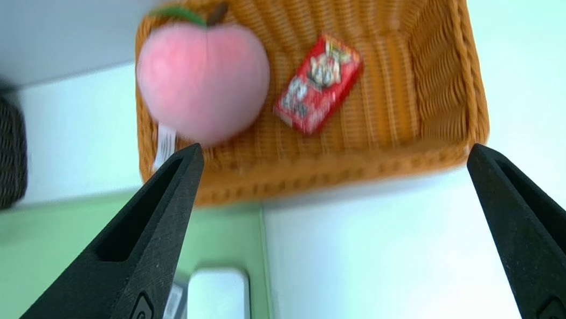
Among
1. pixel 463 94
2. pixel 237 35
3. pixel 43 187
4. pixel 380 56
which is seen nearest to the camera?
pixel 463 94

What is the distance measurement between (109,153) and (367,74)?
32.6 cm

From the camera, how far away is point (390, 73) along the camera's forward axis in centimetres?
35.8

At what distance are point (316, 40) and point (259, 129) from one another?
0.113m

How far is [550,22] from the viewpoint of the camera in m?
0.338

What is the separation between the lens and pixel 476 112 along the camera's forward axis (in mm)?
259

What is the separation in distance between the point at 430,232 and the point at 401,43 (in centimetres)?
19.5

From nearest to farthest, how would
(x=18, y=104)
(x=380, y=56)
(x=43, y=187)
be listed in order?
1. (x=380, y=56)
2. (x=43, y=187)
3. (x=18, y=104)

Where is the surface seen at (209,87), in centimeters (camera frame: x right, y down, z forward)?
(-5.8, -5.8, 28.6)

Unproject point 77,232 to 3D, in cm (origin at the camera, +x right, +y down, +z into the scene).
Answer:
(-24.8, 8.9, 43.4)

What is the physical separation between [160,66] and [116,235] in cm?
21.8

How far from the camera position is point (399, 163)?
0.265 metres

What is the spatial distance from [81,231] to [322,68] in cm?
34.5

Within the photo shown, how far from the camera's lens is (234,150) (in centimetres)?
38.6

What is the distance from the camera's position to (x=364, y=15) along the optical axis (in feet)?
1.142

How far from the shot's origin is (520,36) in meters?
0.343

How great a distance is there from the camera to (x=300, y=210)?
0.370 metres

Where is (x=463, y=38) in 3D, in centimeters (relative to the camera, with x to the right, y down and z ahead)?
(14.4, -9.6, 27.2)

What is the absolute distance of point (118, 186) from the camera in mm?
431

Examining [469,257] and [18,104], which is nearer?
[469,257]

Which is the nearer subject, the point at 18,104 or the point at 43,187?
the point at 43,187

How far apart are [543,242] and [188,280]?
0.359 metres

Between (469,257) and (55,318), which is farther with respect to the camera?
(469,257)
